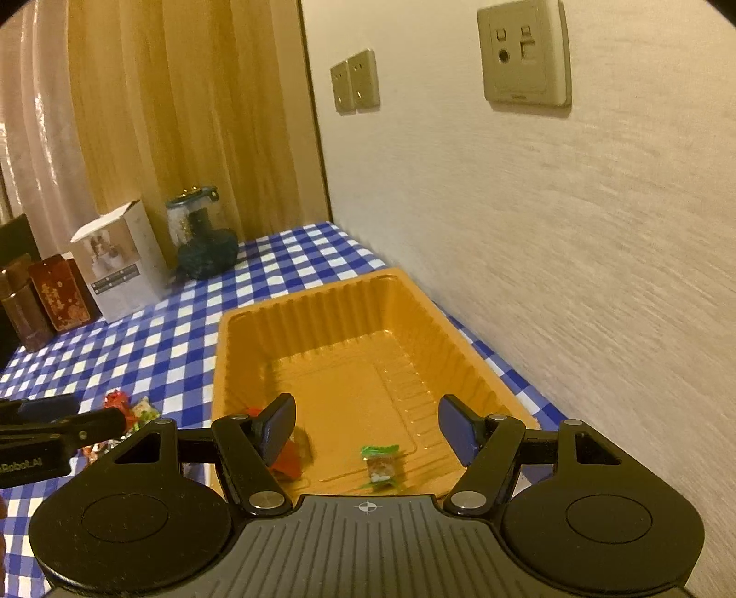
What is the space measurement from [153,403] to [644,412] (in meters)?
0.493

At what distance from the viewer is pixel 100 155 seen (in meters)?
0.486

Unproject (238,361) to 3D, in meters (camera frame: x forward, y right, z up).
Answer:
(0.326, -0.128, -0.043)

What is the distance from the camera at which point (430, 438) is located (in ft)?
0.909

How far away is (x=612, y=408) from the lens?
21.5 centimetres

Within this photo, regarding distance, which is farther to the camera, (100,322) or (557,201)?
(100,322)

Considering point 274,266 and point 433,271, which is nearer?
point 433,271

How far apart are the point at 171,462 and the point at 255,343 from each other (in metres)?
0.325

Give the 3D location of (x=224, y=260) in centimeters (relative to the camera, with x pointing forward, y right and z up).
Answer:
(61.0, -27.0, 11.1)

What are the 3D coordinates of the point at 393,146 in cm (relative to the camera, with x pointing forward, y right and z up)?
(41.2, 3.5, 22.6)

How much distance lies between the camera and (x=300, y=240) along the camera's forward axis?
69.4 centimetres

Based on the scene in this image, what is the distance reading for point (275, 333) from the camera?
0.380 m

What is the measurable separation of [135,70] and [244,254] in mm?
485

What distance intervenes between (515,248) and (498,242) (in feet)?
0.074

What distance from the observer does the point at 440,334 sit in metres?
0.295

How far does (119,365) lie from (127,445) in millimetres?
478

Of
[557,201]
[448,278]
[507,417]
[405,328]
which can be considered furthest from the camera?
[448,278]

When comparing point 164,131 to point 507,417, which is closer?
point 507,417

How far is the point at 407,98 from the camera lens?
340 mm

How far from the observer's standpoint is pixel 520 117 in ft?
0.702

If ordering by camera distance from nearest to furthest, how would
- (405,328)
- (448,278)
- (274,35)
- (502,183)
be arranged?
(502,183) < (405,328) < (448,278) < (274,35)

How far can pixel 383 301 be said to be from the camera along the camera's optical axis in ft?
1.307

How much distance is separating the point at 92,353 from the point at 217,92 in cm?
55.2
